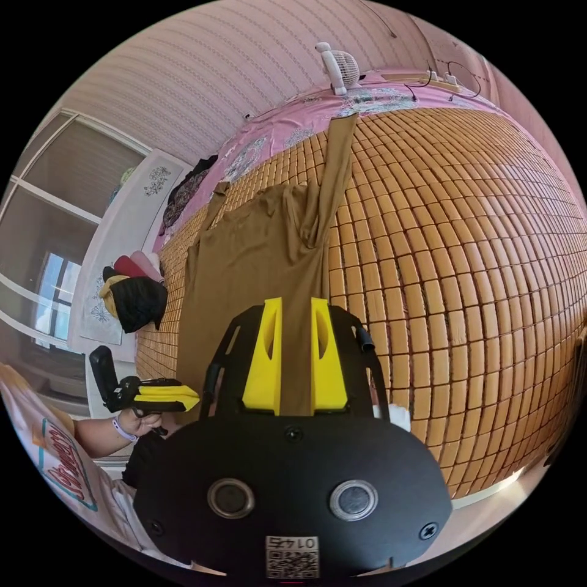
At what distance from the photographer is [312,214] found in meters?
0.258

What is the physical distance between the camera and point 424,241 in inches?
6.42

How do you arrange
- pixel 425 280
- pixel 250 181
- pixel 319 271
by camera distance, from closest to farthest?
pixel 425 280
pixel 319 271
pixel 250 181

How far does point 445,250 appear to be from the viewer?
0.147m

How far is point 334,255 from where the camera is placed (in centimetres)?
22.3

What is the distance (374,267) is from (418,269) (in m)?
0.052

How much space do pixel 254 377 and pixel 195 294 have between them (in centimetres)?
40.7

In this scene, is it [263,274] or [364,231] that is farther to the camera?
[263,274]

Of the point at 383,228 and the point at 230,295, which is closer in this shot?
the point at 383,228

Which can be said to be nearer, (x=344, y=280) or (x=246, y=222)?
(x=344, y=280)

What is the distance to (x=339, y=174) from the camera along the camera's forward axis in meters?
0.244

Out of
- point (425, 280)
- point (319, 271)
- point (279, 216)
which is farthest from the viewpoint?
point (279, 216)

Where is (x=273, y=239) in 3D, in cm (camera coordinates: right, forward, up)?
(-3.9, 29.6, 10.7)

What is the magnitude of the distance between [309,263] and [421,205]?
180mm

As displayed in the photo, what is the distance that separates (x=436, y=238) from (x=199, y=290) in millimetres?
473

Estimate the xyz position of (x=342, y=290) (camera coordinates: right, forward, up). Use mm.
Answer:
(59, 205, 12)

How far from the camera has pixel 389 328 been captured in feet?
0.544

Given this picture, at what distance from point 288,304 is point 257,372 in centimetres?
17.3

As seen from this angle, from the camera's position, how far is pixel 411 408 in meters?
0.131

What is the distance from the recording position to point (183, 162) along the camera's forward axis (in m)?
1.074

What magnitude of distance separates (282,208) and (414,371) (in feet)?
1.070

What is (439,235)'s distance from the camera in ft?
0.501

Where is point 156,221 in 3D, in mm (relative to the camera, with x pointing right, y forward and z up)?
(-1024, 948, 576)
